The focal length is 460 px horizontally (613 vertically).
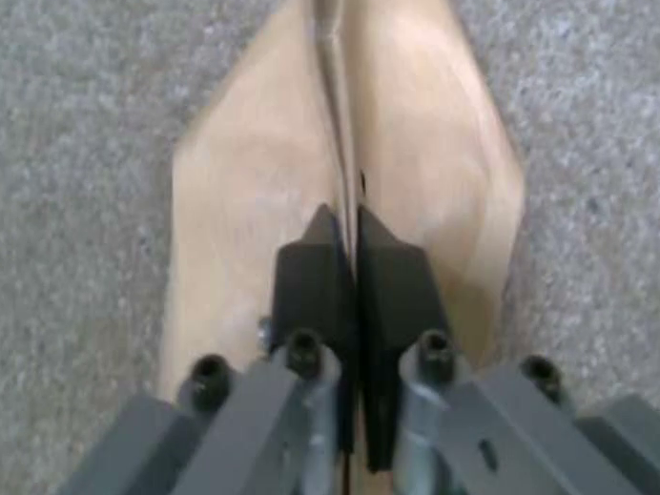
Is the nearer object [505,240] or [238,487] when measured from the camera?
[238,487]

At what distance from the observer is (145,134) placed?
14.8 centimetres

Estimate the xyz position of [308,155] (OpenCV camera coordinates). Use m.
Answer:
(-0.006, -0.020, 0.139)

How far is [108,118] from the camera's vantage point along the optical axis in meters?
0.148

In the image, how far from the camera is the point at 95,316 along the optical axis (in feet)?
0.485

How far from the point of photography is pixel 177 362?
0.477ft

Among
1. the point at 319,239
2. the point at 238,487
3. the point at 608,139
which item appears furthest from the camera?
the point at 608,139

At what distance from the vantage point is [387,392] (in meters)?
0.096

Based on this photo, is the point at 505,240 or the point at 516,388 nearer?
the point at 516,388

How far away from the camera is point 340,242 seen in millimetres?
123

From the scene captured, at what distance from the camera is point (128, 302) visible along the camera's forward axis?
0.485 ft

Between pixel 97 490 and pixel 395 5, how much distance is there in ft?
0.407

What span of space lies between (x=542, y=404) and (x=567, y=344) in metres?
0.082

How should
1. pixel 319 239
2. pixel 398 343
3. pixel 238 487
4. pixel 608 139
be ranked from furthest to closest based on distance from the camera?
pixel 608 139 > pixel 319 239 > pixel 398 343 > pixel 238 487

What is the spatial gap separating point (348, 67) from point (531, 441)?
98 millimetres

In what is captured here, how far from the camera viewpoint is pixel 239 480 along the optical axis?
0.209ft

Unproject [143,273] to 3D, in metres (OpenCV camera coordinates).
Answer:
(-0.060, 0.006, 0.148)

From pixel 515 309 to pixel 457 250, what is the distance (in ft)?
0.077

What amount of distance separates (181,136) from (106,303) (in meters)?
0.047

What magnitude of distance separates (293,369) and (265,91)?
77mm

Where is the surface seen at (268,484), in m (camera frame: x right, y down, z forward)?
(-0.009, 0.027, 0.071)

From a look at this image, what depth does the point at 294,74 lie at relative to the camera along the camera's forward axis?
5.53 inches

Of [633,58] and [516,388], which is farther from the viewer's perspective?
[633,58]
